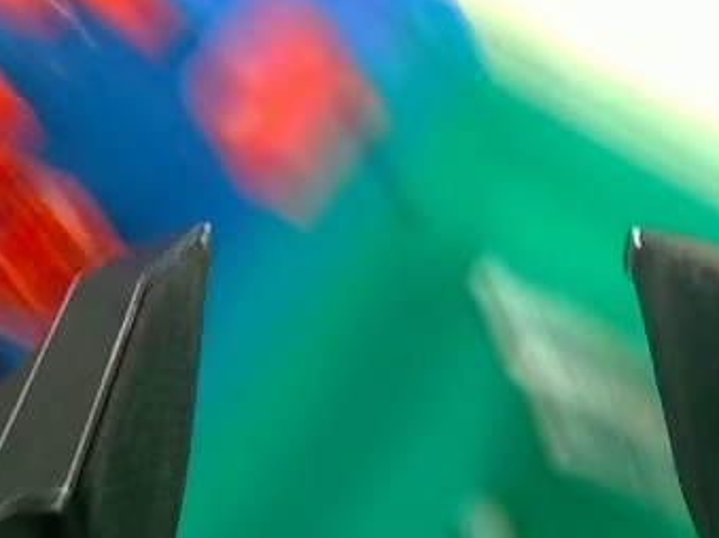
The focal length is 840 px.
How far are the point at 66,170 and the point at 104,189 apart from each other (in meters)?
0.012

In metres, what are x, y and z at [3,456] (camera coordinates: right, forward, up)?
(-0.027, 0.062, -0.014)

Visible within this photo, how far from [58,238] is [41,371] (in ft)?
0.454

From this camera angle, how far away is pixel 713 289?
0.277ft

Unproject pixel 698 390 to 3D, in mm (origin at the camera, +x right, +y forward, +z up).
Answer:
(34, 89, -12)

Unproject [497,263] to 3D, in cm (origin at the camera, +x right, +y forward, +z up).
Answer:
(3.3, 20.5, 0.2)

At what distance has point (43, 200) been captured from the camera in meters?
0.200

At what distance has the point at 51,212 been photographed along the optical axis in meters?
0.199

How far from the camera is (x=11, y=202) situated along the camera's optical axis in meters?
0.199

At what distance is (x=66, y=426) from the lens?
6.3cm

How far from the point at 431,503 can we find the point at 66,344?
13.2 centimetres

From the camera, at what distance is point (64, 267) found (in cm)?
19.5

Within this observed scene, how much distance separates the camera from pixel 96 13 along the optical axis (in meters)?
0.216

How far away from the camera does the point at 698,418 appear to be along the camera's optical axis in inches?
3.52

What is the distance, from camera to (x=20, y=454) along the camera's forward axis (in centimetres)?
6.2
